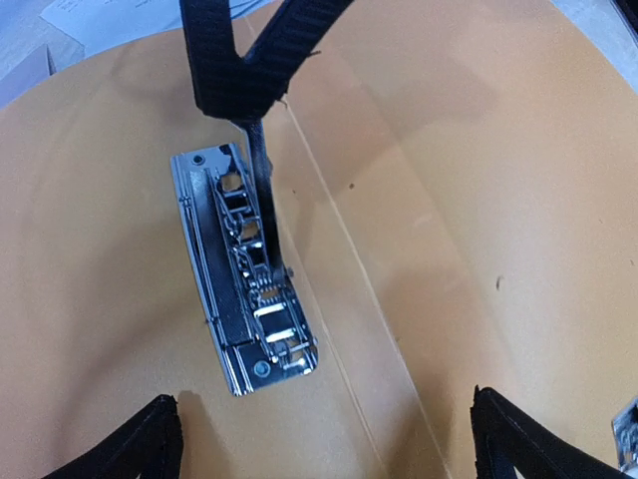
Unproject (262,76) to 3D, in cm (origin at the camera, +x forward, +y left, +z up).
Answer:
(7.1, 1.3, 3.5)

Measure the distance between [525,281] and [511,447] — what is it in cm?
7.5

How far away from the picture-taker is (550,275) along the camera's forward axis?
120 mm

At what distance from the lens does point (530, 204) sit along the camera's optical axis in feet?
0.431

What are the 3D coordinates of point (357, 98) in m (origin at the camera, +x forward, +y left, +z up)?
(0.153, -0.017, 0.065)

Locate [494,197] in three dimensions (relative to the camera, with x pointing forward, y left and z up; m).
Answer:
(0.133, -0.071, 0.017)

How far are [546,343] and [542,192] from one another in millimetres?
65

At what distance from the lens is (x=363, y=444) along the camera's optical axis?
102 mm

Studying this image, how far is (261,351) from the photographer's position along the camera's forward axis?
0.360ft

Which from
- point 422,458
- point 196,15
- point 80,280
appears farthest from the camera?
point 80,280

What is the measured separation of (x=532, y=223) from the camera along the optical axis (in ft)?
0.421

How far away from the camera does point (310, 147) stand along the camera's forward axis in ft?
0.475

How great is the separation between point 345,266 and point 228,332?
0.046 m

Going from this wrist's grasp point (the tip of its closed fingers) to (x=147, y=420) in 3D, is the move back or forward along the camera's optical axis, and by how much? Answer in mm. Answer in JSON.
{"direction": "back", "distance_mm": 20}

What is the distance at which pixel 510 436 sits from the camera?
0.065m

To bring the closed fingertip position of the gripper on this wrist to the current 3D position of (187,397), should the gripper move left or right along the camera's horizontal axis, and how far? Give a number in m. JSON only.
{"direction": "left", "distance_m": 0.046}

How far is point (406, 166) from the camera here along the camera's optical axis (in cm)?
13.9

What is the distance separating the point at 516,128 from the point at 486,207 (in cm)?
5.1

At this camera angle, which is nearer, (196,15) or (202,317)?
(196,15)

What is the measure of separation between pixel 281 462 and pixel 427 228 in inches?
3.81

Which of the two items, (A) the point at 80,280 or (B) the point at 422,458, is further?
(A) the point at 80,280

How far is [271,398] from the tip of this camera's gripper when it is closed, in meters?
0.021

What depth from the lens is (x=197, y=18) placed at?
0.200 ft

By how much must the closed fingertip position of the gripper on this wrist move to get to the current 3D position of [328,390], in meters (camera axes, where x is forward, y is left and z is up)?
(0.014, -0.001, 0.002)

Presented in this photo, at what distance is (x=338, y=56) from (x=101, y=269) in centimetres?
14.9

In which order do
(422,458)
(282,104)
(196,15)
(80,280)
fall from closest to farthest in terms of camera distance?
(196,15) < (422,458) < (80,280) < (282,104)

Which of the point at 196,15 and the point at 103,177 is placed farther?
the point at 103,177
